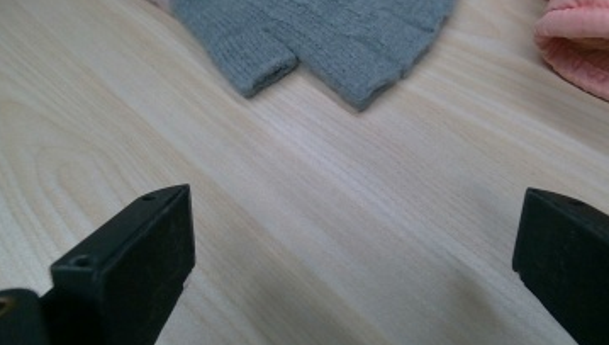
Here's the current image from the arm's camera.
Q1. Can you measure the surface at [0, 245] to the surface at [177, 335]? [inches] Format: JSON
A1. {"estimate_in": 3.0}

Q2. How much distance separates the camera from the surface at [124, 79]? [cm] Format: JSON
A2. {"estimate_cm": 16.7}

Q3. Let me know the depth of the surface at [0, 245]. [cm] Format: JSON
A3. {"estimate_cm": 13.3}

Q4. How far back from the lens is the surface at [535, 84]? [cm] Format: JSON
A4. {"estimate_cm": 14.6}

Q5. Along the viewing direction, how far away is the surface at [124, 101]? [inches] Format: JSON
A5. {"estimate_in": 6.3}

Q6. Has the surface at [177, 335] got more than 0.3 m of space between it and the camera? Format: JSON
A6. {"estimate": false}

